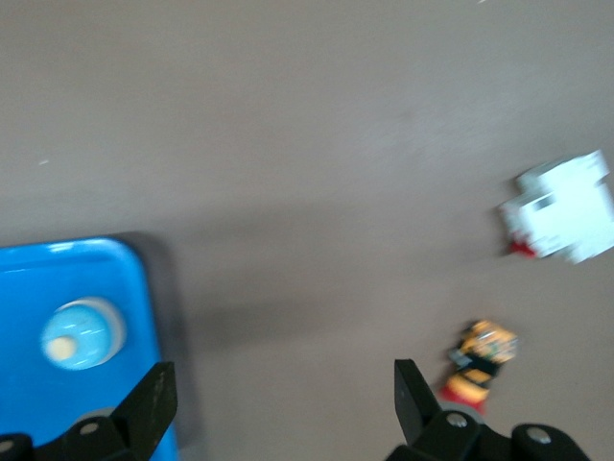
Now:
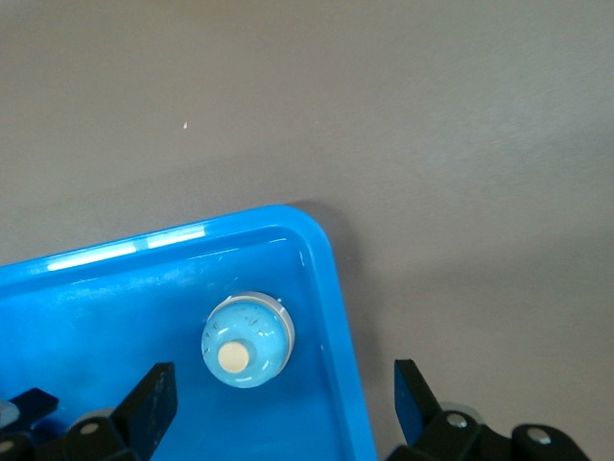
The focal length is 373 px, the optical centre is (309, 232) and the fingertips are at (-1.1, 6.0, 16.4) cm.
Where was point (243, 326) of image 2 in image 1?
[72, 326]
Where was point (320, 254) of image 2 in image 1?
[137, 277]
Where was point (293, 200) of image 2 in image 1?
[122, 230]
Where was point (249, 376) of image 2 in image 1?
[76, 362]
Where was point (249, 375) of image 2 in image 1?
[75, 361]
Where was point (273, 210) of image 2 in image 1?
[99, 241]
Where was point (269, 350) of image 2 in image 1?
[93, 343]
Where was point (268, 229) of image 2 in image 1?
[96, 254]
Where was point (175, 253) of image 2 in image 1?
[16, 266]
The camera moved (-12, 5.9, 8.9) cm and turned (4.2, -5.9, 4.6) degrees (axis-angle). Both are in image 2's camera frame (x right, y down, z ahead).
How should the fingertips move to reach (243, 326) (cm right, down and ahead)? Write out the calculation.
Match in image 1: (72, 326)
Lens distortion: small
With the camera's turn undone = (72, 326) rotated by (-4.2, 5.9, -4.6) degrees = (127, 366)
Disparity in x = 127 - 243 = -116 px
Pixels from centre = 127 - 309 = -182 px
Depth = (focal length * move right - pixels from centre * move ahead) / disparity = (373 * (-12) - (-182) * 8.9) / (-116) = (-4476 - (-1619.8)) / (-116) = -2856.2 / (-116) = 24.6 cm
Right of the camera = (x - centre x) * depth / focal length = (243 - 309) * 24.6 / 373 = -4.4 cm
Down from the camera = (y - centre y) * depth / focal length = (326 - 232) * 24.6 / 373 = 6.2 cm
From the fingertips = (right, down, depth) - fingertips = (-4.4, 6.2, 24.6) - (-1.1, 6.0, 16.4) = (-3.3, 0.2, 8.2) cm
If I closed now, would that point be between the fingertips? no
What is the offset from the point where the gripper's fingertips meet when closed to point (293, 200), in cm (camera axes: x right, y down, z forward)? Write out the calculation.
Match in image 1: (122, 230)
Lens distortion: small
With the camera's turn undone = (122, 230) rotated by (-4.2, 5.9, -4.6) degrees = (169, 270)
Disparity in x = 169 - 293 = -124 px
Pixels from centre = 169 - 309 = -140 px
Depth = (focal length * move right - pixels from centre * move ahead) / disparity = (373 * (-12) - (-140) * 8.9) / (-124) = (-4476 - (-1246)) / (-124) = -3230 / (-124) = 26.0 cm
Right of the camera = (x - centre x) * depth / focal length = (293 - 309) * 26.0 / 373 = -1.1 cm
Down from the camera = (y - centre y) * depth / focal length = (200 - 232) * 26.0 / 373 = -2.2 cm
From the fingertips = (right, down, depth) - fingertips = (-1.1, -2.2, 26.0) - (-1.1, 6.0, 16.4) = (0.0, -8.2, 9.6) cm
If I closed now, would that point be between the fingertips? no
